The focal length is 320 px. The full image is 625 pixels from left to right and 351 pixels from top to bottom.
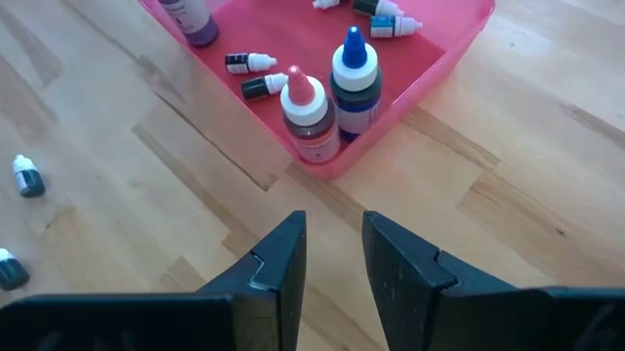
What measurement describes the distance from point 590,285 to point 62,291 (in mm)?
423

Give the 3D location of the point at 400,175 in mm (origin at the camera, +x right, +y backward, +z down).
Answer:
(74, -266, 0)

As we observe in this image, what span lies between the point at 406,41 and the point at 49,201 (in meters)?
0.380

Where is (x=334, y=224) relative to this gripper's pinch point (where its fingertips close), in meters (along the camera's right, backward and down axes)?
(0.008, -0.153, 0.022)

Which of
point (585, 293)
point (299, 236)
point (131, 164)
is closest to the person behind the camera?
point (585, 293)

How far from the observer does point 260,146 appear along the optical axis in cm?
29.2

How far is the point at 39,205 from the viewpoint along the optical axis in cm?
31.1

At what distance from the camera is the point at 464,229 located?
24.6 centimetres

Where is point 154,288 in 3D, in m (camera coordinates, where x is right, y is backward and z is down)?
(-0.134, -0.271, 0.097)

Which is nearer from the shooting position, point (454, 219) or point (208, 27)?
point (454, 219)

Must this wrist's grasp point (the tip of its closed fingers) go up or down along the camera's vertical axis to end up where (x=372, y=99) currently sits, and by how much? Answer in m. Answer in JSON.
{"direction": "up", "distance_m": 0.068}

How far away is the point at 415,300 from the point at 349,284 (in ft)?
0.617

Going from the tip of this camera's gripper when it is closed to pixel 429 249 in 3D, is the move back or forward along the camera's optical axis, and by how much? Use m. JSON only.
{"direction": "back", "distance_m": 0.032}

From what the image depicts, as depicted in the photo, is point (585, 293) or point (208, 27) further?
point (208, 27)

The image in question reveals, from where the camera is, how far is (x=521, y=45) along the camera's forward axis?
0.283 meters

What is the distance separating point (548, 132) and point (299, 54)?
229 mm

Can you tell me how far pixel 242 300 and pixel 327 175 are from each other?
22.5 cm

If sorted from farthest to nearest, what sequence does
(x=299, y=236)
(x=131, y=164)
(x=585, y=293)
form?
(x=131, y=164)
(x=299, y=236)
(x=585, y=293)

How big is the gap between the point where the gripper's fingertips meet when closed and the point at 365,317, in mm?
159

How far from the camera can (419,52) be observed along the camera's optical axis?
0.971ft

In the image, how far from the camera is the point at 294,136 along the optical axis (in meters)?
0.214

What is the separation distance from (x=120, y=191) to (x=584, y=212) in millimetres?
391

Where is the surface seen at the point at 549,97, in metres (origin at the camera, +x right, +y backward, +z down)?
(0.200, -0.266, -0.064)

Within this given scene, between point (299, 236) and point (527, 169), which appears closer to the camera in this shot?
point (299, 236)

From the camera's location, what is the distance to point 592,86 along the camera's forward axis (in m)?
0.263

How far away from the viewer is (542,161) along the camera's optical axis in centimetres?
25.1

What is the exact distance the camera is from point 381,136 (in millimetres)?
265
